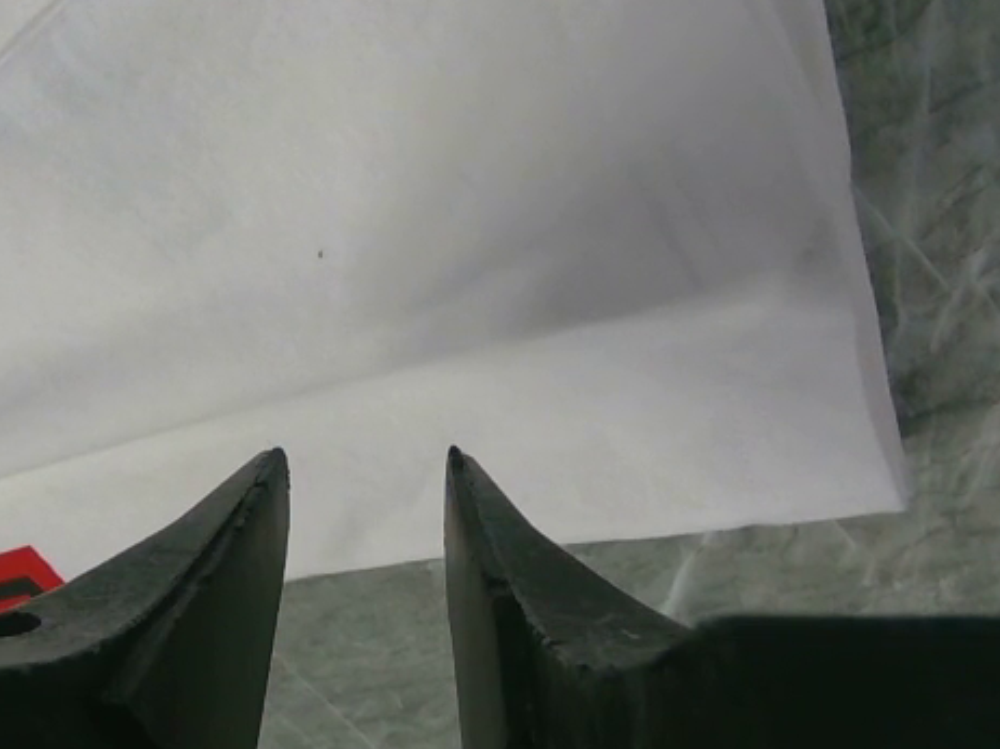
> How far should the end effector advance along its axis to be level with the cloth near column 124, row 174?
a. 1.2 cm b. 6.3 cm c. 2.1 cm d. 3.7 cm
b.
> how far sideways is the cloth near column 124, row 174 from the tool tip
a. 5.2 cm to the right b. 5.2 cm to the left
b.
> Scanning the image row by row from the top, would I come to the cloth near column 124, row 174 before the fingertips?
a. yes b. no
a.
